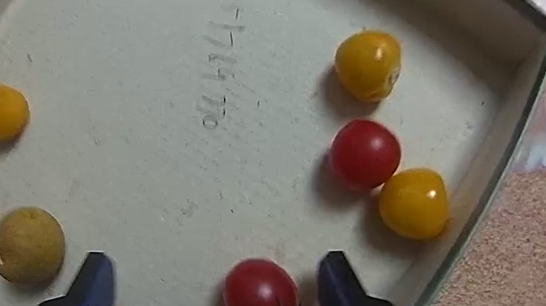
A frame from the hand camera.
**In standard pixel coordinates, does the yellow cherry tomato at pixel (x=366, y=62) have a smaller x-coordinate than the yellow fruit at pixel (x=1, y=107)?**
No

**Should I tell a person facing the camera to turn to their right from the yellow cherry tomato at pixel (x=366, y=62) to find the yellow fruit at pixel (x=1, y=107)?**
Yes

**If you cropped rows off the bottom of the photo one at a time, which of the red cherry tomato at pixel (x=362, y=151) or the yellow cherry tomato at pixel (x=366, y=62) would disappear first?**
The red cherry tomato

